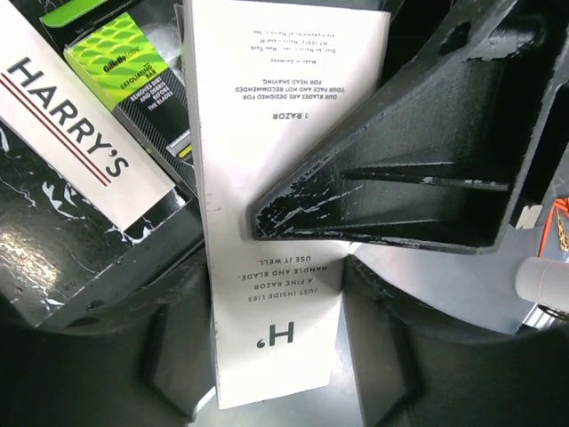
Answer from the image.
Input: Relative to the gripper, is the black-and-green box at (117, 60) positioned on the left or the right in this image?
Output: Left.
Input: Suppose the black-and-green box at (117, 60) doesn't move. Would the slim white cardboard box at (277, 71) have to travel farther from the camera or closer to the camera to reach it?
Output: Farther.
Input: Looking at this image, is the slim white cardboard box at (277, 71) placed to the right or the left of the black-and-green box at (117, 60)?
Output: Right.
